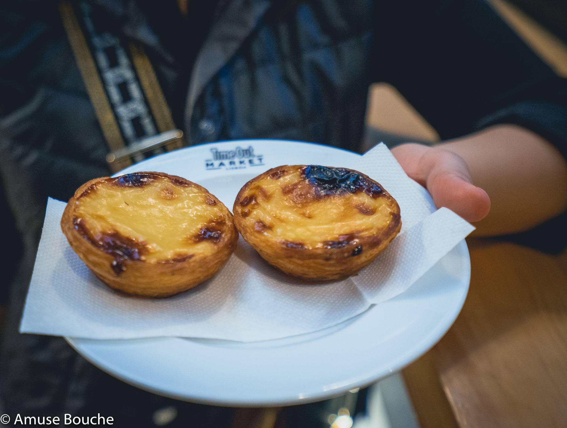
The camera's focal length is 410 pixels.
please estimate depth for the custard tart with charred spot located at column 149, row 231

7.1 inches

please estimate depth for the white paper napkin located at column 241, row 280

7.6 inches

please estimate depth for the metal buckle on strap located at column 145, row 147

11.5 inches

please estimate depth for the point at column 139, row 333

6.2 inches

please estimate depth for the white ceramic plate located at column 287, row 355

6.2 inches

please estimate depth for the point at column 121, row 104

11.4 inches

